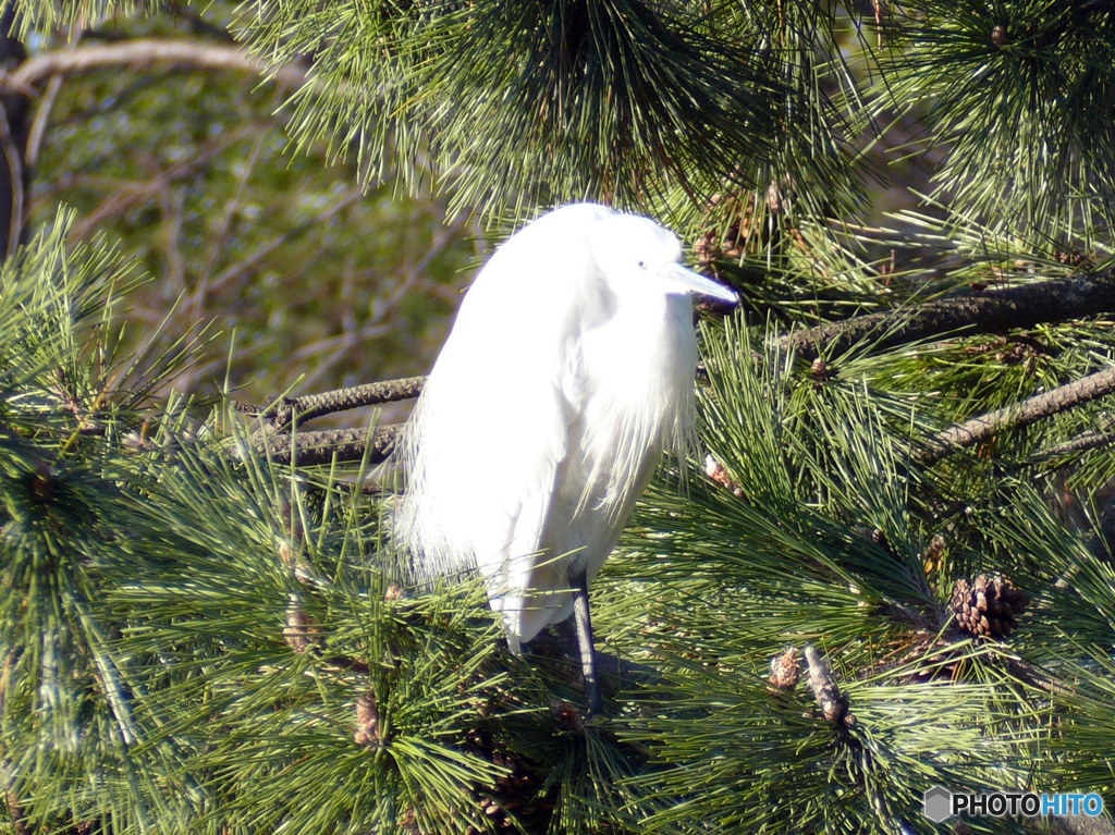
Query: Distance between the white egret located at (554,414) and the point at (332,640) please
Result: 41 cm
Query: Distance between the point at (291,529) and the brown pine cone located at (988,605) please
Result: 47 cm
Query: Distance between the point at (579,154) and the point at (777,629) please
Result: 48 cm
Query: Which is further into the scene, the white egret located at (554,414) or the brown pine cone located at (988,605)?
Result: the white egret
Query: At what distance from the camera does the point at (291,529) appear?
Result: 109 cm
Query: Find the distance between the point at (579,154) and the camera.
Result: 146 cm
